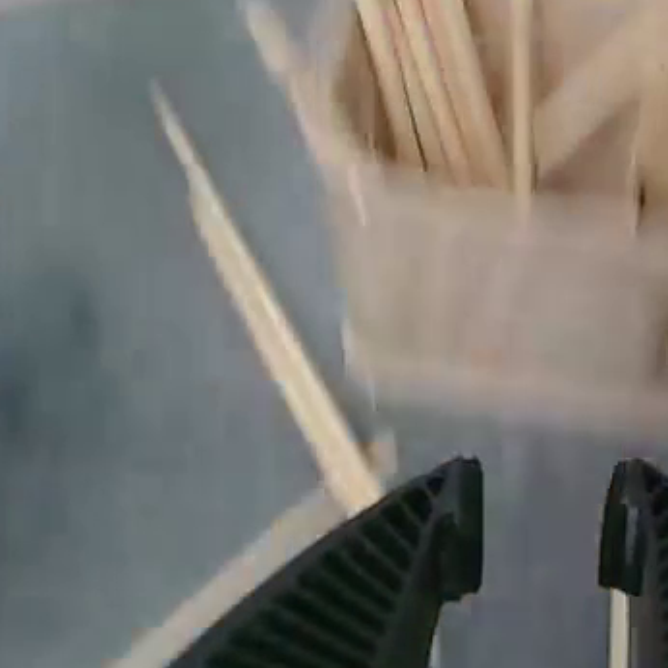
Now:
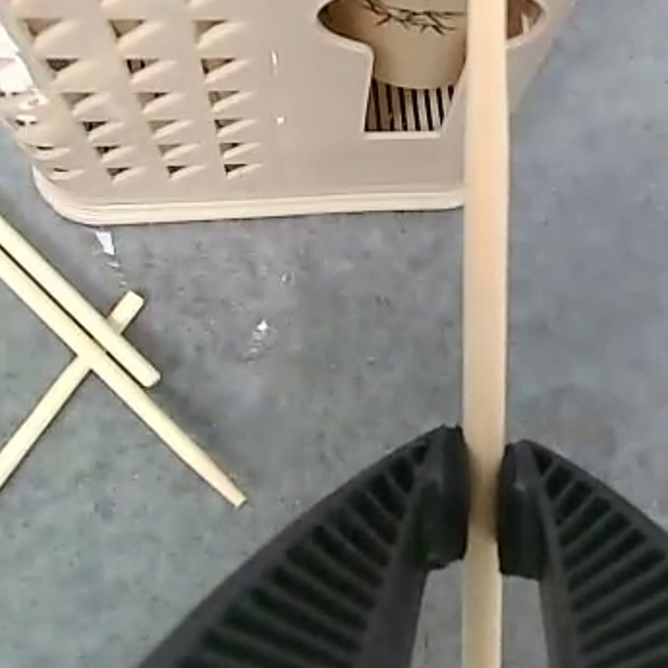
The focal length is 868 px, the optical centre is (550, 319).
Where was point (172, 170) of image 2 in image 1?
[458, 350]
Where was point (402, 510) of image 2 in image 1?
on the gripper
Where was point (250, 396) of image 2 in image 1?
hidden
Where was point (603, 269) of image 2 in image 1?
out of view
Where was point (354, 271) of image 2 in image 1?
[580, 455]
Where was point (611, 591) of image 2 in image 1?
on the gripper
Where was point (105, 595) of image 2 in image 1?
out of view
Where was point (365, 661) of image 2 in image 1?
on the gripper
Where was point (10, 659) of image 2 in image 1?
out of view
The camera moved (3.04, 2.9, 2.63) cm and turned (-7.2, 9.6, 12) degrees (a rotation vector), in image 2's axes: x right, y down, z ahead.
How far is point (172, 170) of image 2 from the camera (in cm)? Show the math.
In image 1: (458, 350)
Lens distortion: small
Without the rotation = (458, 350) rotated by (7.2, -9.6, -12) degrees = (305, 275)
Shift in x = 305 - 172 = 133 px
Pixels from centre = 305 - 550 = -245 px
Depth = (focal length * move right - pixels from centre * move ahead) / shift = (868 * 3.04 - (-245) * 2.63) / 133 = (2638.72 - (-644.35)) / 133 = 3283.07 / 133 = 24.7 cm
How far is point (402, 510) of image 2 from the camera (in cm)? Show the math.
In image 1: it moves with the camera, so can't triangulate
Depth by eye: about 11.5 cm
